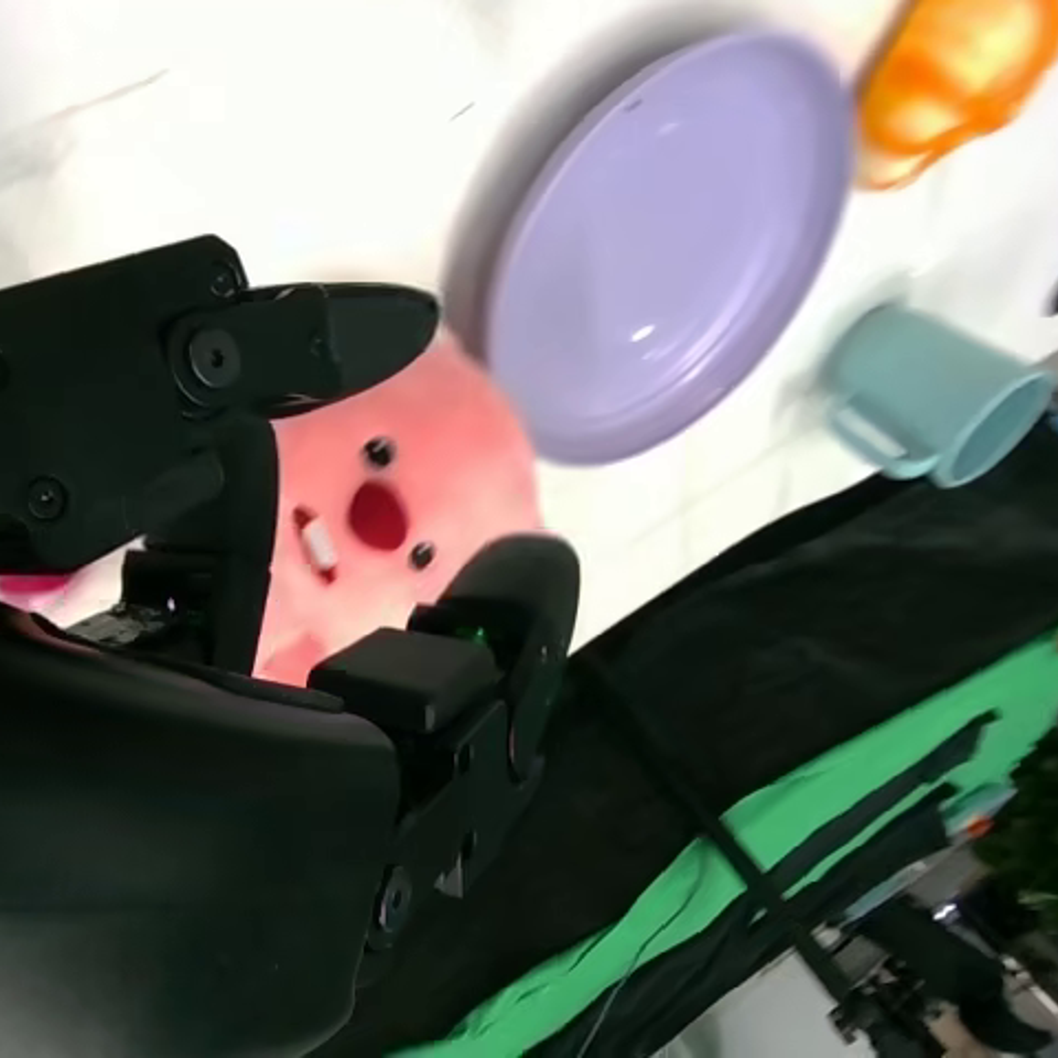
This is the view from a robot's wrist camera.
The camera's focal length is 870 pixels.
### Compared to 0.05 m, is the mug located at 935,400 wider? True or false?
true

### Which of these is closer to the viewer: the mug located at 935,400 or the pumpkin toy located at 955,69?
the pumpkin toy

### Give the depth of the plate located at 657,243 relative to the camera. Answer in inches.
15.3 in

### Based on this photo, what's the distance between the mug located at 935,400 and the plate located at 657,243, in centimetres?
20.5 cm

